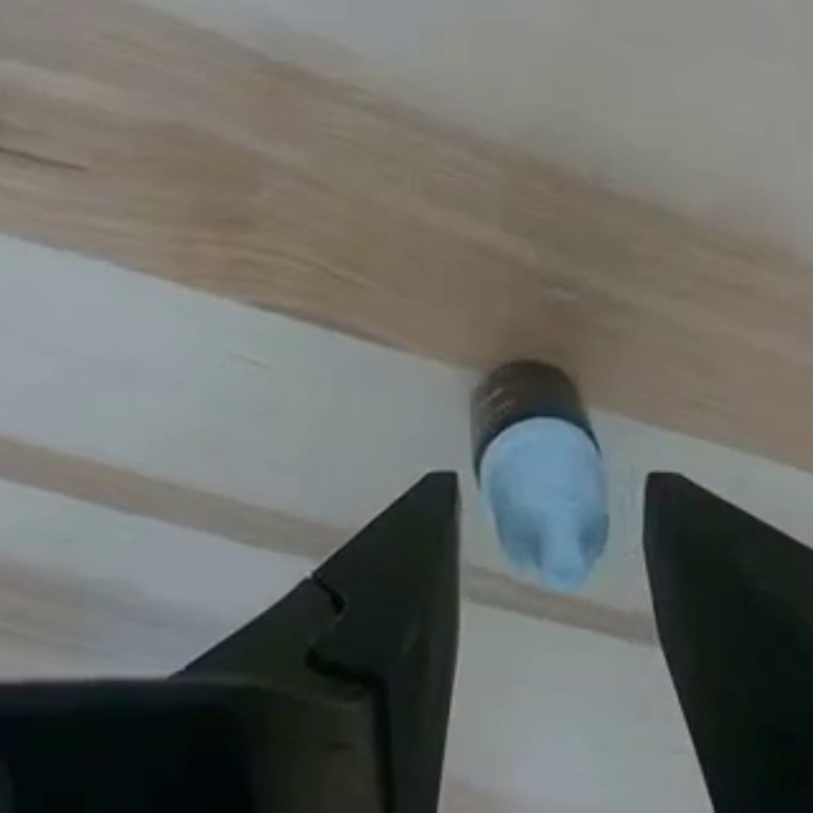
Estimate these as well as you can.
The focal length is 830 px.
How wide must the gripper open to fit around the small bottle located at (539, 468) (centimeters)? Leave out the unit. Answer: 1.7
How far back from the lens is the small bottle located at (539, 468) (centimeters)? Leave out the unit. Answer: 11.8
